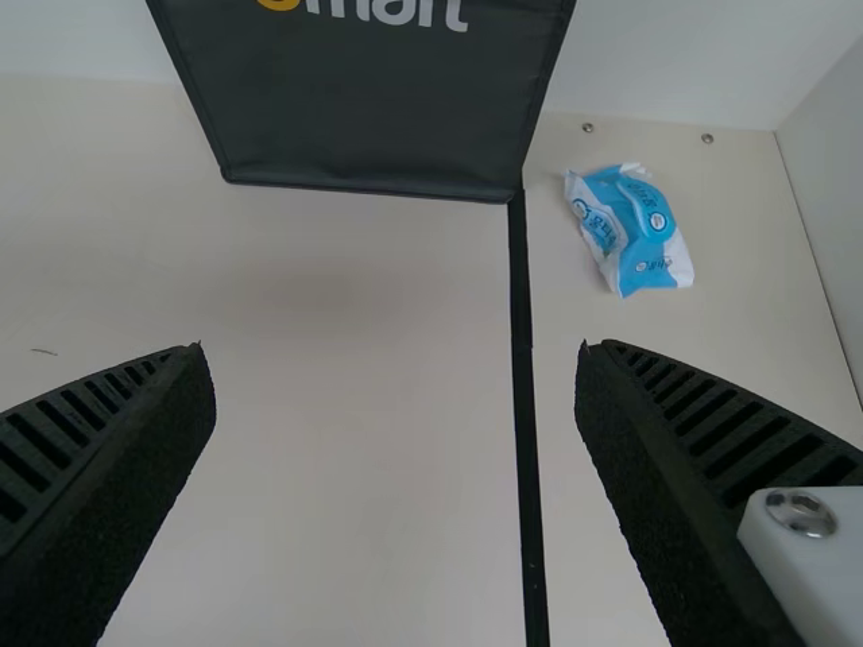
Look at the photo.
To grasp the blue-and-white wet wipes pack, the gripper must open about 0.081 m.
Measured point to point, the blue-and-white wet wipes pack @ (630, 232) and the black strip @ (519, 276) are 0.107 m apart.
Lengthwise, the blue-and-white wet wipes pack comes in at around 0.128 m.
